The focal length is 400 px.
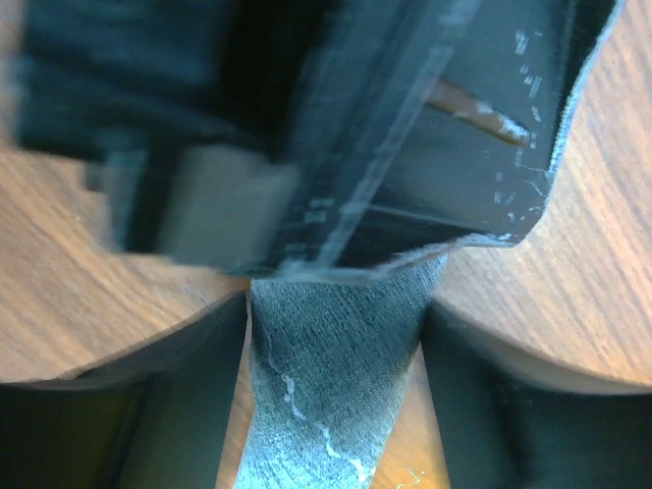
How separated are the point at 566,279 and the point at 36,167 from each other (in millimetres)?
202

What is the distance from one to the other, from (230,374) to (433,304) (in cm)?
6.9

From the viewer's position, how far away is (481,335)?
0.10 m

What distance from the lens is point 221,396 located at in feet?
0.38

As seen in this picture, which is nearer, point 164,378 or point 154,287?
point 164,378

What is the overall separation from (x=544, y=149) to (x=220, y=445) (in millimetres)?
113

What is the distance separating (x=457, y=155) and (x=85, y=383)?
2.80 inches

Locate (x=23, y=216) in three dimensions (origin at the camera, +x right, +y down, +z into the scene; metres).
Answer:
(-0.116, -0.013, 0.148)

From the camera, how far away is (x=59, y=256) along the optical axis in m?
0.15

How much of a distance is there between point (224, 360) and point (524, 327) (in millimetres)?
121

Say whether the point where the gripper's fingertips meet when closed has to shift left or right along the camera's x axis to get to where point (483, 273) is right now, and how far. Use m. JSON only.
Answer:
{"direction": "right", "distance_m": 0.059}

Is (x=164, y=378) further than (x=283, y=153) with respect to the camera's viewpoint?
Yes

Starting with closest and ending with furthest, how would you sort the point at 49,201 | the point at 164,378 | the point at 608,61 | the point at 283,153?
the point at 283,153, the point at 164,378, the point at 608,61, the point at 49,201

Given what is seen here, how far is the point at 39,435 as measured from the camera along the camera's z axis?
0.05 metres

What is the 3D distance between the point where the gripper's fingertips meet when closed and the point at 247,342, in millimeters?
44

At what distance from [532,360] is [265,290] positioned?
7.9 centimetres

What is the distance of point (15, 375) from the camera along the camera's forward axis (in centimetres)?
17.9

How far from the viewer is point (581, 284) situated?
0.16 meters

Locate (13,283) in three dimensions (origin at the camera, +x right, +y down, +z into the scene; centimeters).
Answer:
(-12.9, 1.3, 15.9)

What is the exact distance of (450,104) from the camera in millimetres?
55

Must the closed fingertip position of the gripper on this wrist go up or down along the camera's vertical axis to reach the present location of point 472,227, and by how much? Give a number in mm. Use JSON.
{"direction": "up", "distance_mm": 23}

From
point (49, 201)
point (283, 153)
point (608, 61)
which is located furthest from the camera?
point (49, 201)

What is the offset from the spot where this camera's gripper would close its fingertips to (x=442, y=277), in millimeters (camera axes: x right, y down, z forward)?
(44, -8, 7)

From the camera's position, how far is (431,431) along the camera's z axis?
19.0cm

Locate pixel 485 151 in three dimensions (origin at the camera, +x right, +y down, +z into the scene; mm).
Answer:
(26, -17, 69)

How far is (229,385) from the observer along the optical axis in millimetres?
125

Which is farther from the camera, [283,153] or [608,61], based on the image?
[608,61]
